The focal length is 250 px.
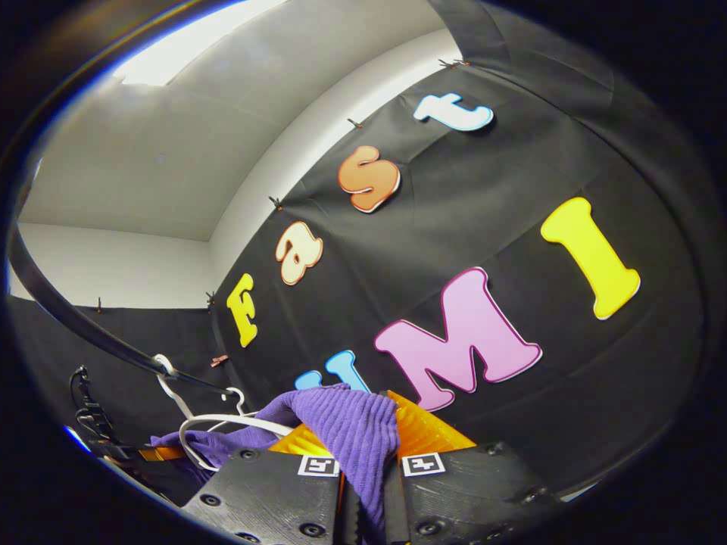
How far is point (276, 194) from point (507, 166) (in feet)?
4.40

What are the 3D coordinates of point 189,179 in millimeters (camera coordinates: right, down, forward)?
(-1426, -875, 1471)

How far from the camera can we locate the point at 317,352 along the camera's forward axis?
691 millimetres

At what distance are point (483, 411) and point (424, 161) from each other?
2.346 ft

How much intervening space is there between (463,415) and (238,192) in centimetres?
221.3

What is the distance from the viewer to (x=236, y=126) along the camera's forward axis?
1336mm

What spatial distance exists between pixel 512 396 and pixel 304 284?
2.235 ft

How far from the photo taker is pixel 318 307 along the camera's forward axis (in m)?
0.72

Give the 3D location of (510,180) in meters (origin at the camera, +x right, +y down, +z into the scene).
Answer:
(0.336, -0.243, 0.445)

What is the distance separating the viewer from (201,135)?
1223mm

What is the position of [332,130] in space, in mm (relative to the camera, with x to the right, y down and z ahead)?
(-191, -968, 1217)

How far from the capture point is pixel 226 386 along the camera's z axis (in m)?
0.90

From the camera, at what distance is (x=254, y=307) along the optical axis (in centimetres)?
92.6

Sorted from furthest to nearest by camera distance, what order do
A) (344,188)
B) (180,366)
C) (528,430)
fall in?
(180,366) → (344,188) → (528,430)

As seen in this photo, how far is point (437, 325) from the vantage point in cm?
49.3

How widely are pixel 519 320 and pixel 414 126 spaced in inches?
26.82

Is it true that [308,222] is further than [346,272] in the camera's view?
Yes

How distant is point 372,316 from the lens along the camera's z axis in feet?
1.96

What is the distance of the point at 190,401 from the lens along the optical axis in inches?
31.76

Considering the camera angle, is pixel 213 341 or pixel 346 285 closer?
pixel 346 285

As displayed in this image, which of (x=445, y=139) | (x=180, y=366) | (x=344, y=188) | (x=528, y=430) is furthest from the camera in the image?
(x=180, y=366)

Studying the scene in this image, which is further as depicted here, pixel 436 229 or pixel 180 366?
pixel 180 366

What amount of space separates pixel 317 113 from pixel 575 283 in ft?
5.98
